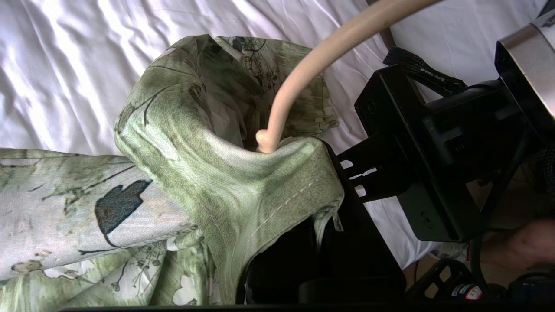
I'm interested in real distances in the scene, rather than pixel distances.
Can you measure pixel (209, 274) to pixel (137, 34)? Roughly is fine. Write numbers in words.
thirty-three centimetres
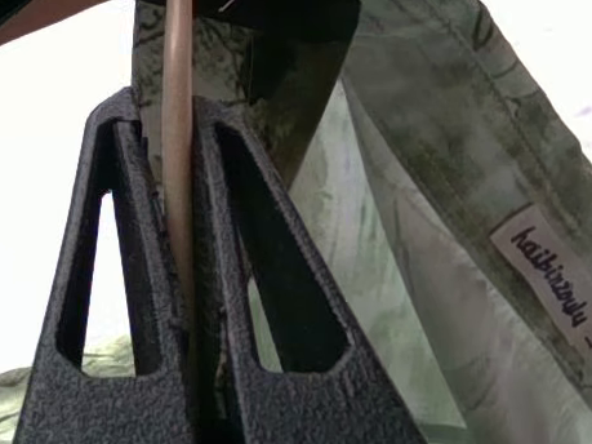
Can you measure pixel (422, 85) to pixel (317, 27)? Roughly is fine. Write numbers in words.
three centimetres
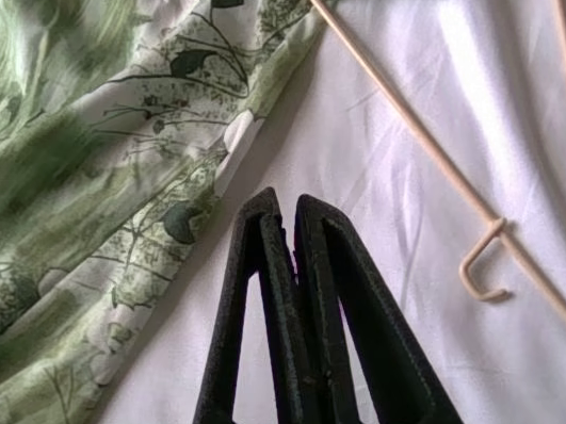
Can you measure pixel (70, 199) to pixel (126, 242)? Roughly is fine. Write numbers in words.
four centimetres
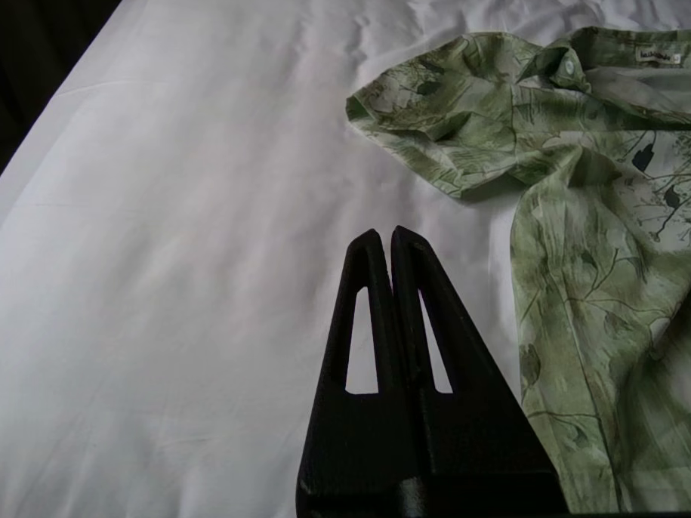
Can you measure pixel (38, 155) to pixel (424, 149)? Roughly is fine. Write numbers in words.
thirty-two centimetres
